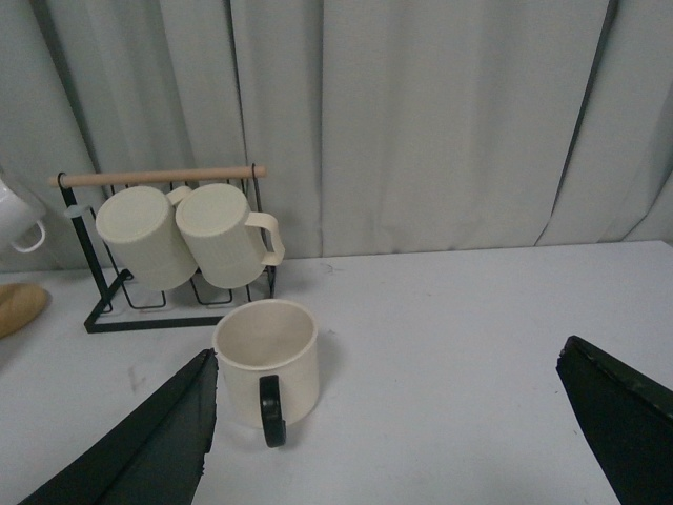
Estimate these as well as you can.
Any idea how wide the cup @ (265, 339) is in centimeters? approximately 8.1cm
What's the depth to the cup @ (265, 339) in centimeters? approximately 44.0cm
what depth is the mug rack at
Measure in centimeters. approximately 48.6cm
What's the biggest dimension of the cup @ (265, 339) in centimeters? approximately 11.8cm
